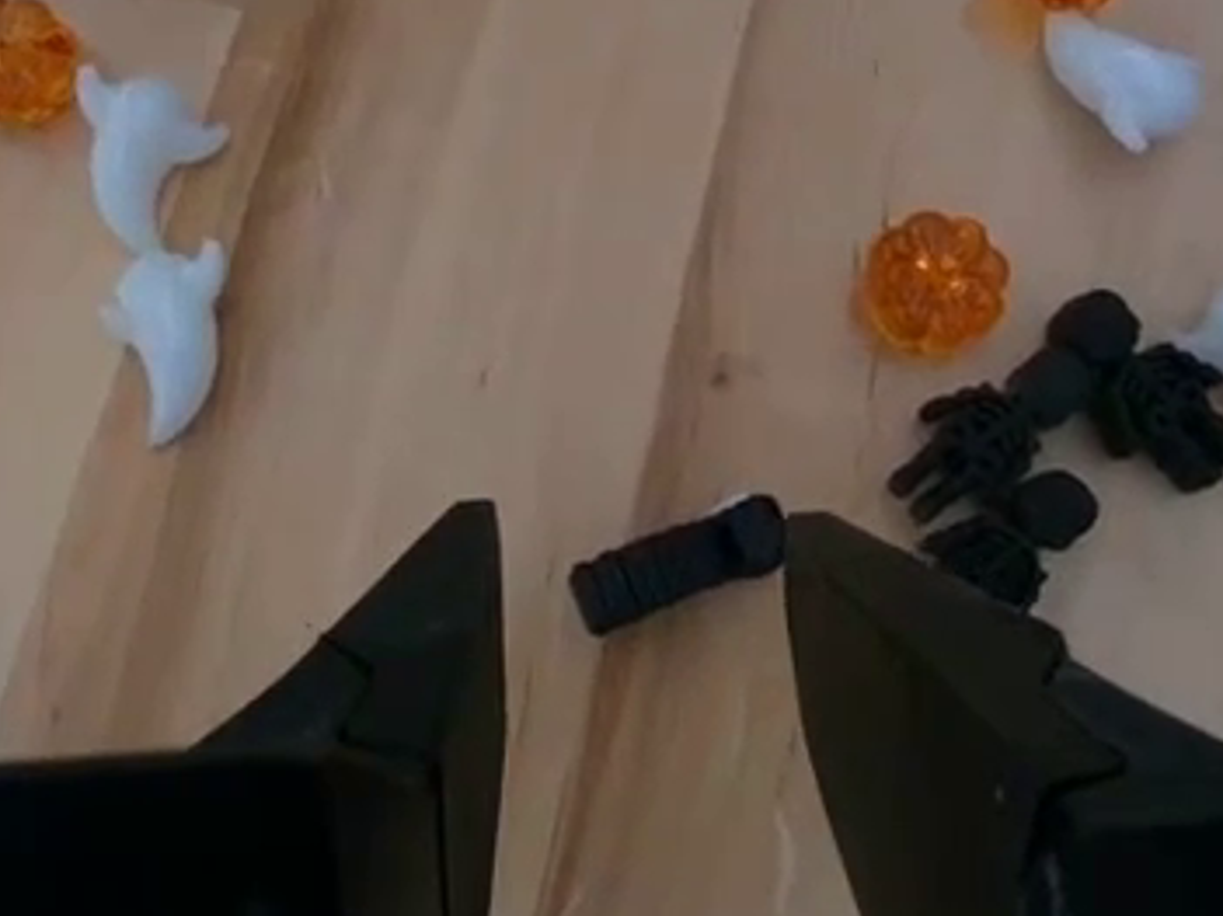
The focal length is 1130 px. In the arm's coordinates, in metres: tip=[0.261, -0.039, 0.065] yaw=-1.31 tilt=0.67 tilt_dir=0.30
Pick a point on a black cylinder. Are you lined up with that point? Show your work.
Black cylinder: at (670, 565)
Going straight down, the gripper lands at: (681, 638)
Offset right in the image: about -0.003 m
Offset up in the image: about 0.010 m
Image right, in the arm's axes = (cos(yaw), sin(yaw)) = (cos(-1.31), sin(-1.31)) = (0.258, -0.966)
Image up, in the arm's axes = (-sin(yaw), cos(yaw)) = (0.966, 0.258)
Move = offset right * image right + offset up * image up = -0.003 * (0.258, -0.966) + 0.010 * (0.966, 0.258) = (0.009, 0.005) m
Goal = tip + move = (0.261, -0.039) + (0.009, 0.005) = (0.270, -0.034) m
Length of the move = sqrt(0.009^2 + 0.005^2) = 0.010 m
Lined up (within 0.02 m)? 0.010 < 0.02, so yes
